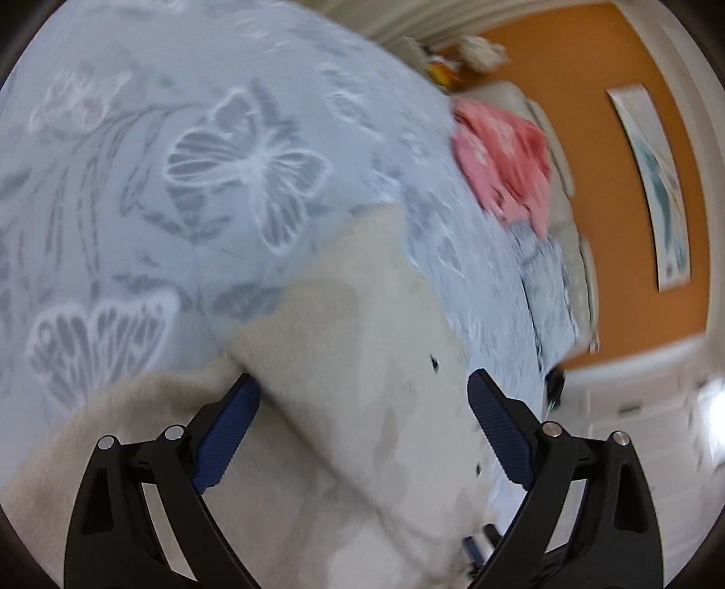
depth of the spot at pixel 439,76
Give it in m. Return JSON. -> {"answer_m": 1.203}
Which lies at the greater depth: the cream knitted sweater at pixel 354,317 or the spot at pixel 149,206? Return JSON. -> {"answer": "cream knitted sweater at pixel 354,317"}
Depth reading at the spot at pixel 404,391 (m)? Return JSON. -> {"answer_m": 0.226}
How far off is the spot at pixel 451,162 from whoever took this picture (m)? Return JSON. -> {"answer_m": 0.598}
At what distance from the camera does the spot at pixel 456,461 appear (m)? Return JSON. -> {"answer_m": 0.286}
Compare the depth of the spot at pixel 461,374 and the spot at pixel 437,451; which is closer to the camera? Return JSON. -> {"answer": "spot at pixel 437,451"}
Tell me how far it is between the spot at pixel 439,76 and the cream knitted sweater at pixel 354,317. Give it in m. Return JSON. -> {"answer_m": 1.695}
